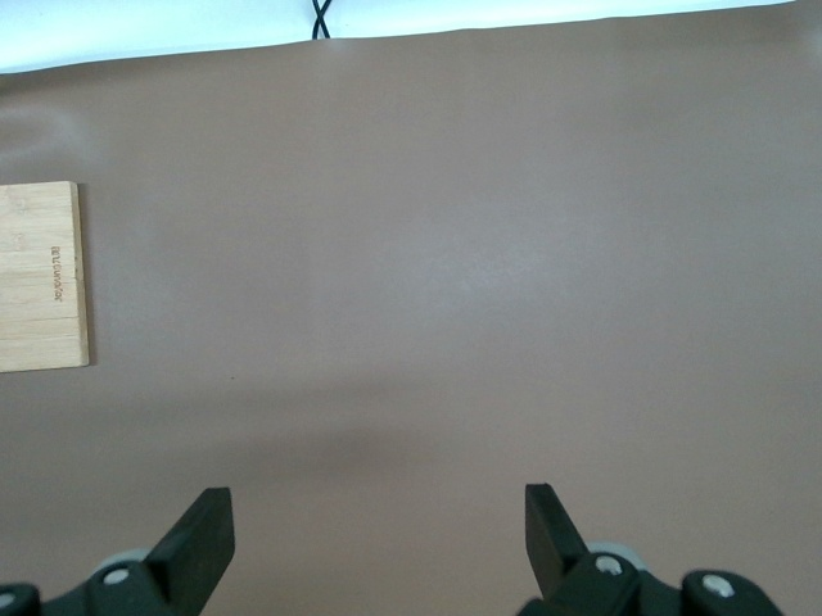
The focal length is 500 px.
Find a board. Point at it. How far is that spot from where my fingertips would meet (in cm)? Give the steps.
Where the fingertips would meet: at (381, 490), depth ≈ 16.4 cm
Board: at (44, 333), depth ≈ 62.3 cm
Forward = object depth - fingertip depth = 62.3 - 16.4 = 45.9 cm
Right of the fingertips ≈ -45.7 cm
Down from the fingertips ≈ -3.1 cm
Straight-line distance = √(forward² + right² + down²) = √(45.9² + (-45.7)² + (-3.1)²) = 64.8 cm
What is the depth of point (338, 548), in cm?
63.9
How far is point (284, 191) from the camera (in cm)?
64.1
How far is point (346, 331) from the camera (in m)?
0.640
